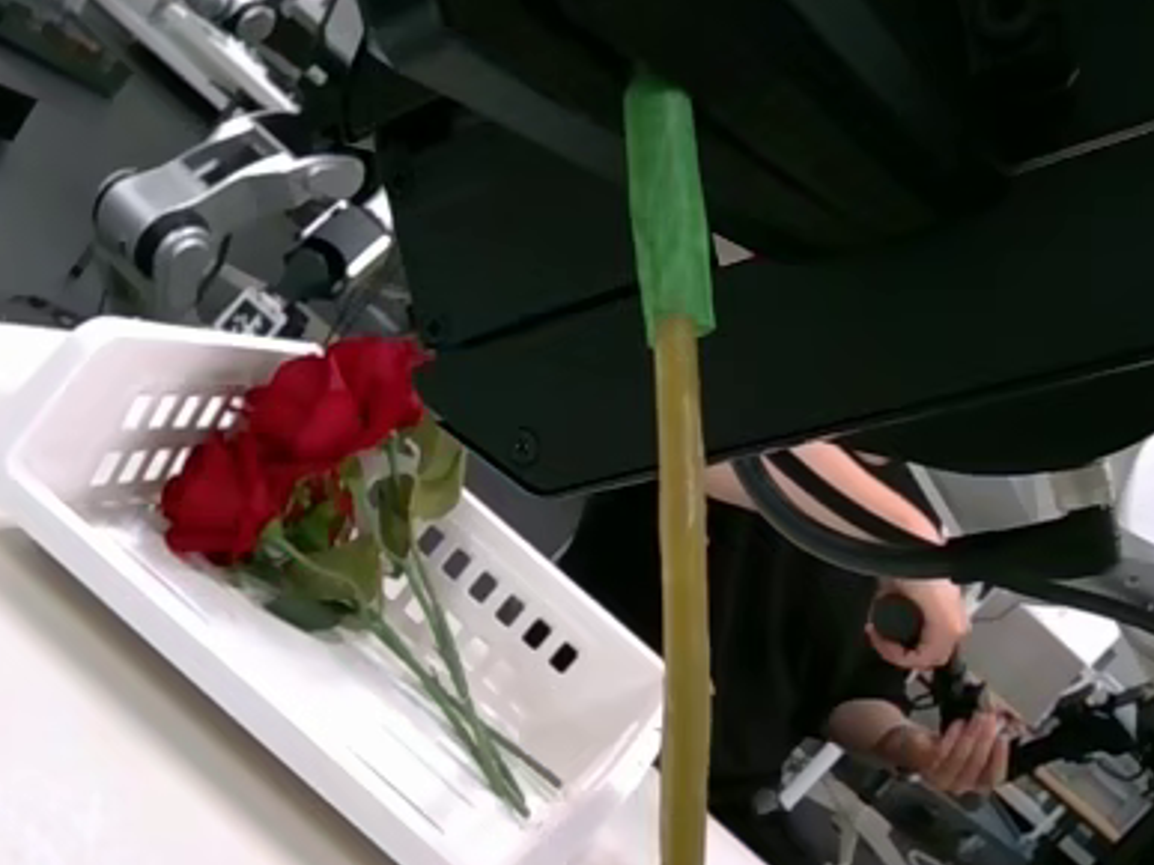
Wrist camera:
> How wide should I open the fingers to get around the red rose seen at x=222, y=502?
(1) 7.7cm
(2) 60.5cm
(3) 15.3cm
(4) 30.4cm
1
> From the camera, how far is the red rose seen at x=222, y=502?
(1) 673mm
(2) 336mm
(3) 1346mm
1
